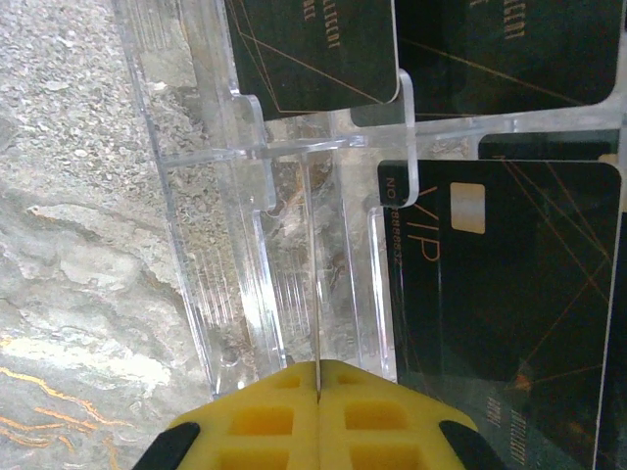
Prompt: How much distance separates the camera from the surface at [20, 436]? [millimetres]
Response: 138 millimetres

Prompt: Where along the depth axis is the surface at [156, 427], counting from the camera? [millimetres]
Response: 152 millimetres

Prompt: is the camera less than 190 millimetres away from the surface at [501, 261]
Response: yes

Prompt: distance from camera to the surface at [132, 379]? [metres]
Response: 0.145 metres

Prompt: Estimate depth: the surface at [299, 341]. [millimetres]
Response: 161 millimetres

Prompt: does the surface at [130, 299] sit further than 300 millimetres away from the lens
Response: no

